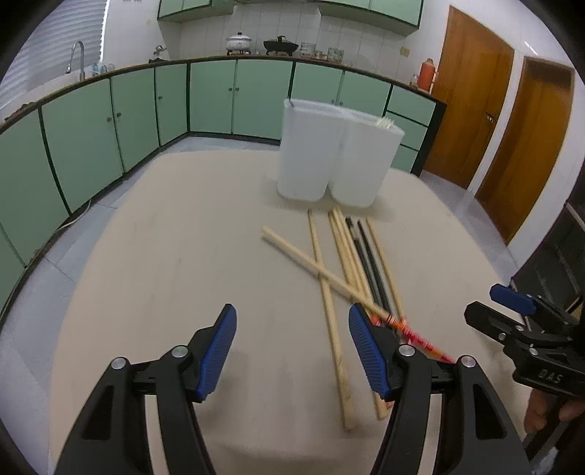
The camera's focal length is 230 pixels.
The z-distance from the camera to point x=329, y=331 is 16.9 cm.
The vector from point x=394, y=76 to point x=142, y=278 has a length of 233.2 cm.
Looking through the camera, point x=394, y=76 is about 145.5 cm away.
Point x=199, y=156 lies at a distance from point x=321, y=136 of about 24.2 cm.
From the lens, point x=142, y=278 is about 17.3 cm away.
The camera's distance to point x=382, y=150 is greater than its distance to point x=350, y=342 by 7.3 cm.
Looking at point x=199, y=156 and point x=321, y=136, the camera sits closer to point x=321, y=136.
